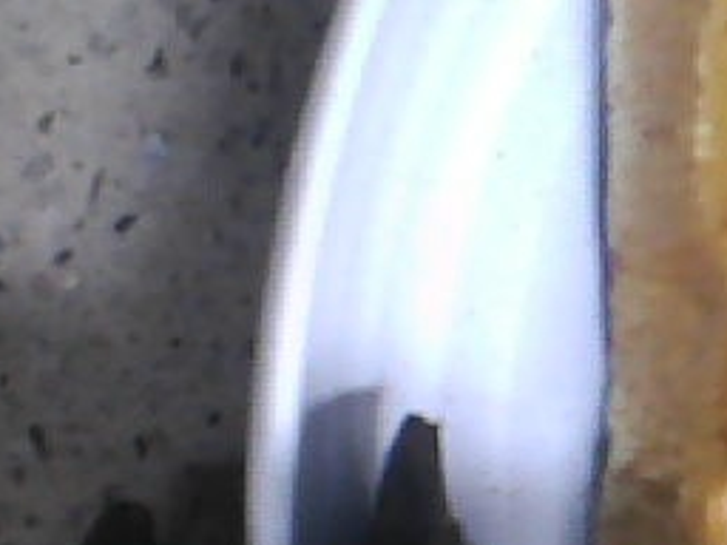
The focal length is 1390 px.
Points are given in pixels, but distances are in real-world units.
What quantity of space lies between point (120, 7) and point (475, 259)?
0.043 metres

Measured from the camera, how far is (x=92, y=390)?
0.418ft

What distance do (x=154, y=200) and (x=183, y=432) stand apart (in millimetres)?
22

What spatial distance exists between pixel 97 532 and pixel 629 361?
0.058 meters

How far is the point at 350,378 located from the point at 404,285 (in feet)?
0.042

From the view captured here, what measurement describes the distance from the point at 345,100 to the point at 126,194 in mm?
33

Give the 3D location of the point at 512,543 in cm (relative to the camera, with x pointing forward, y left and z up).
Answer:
(14.4, -1.5, -2.8)

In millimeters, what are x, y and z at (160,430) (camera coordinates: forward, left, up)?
(131, 19, -15)

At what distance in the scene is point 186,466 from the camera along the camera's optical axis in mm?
132

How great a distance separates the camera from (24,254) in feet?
0.406

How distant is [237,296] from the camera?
13.4 centimetres

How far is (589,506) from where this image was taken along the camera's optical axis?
5.85 inches

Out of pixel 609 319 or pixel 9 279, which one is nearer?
pixel 9 279

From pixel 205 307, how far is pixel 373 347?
0.055ft

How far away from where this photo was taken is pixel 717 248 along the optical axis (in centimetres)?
13.2

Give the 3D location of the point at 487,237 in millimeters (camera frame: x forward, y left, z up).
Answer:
(140, -12, 4)

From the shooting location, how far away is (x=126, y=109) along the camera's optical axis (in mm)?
128

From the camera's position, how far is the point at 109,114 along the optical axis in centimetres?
12.7

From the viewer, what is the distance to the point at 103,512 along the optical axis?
128 millimetres
